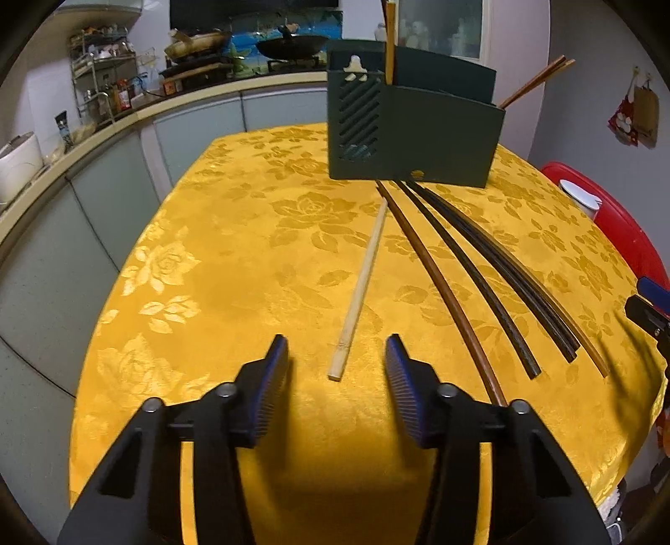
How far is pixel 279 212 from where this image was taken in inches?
9.25

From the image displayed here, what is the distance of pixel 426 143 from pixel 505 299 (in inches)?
7.34

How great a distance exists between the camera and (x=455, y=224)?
0.220m

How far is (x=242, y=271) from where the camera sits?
0.184 m

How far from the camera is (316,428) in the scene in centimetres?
11.1

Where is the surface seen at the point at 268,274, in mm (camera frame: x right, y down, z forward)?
(-47, -3, 181)

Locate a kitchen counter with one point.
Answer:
(86, 146)

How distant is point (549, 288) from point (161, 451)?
0.271m

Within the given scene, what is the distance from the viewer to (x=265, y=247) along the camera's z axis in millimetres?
201

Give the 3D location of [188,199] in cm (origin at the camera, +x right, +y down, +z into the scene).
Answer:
(-17.6, -9.5, 26.5)

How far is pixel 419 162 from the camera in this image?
265mm

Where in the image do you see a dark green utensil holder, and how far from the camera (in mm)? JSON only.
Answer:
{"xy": [414, 138], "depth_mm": 243}

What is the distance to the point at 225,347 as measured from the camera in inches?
5.53

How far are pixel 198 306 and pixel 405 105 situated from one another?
0.859ft

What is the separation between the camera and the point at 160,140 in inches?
28.64

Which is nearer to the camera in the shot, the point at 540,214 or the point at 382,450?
the point at 382,450

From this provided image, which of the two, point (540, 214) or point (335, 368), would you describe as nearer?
point (335, 368)

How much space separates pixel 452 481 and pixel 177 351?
6.21 inches

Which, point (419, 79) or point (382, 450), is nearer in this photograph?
point (382, 450)

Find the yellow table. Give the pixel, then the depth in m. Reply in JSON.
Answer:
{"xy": [209, 260], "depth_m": 0.192}
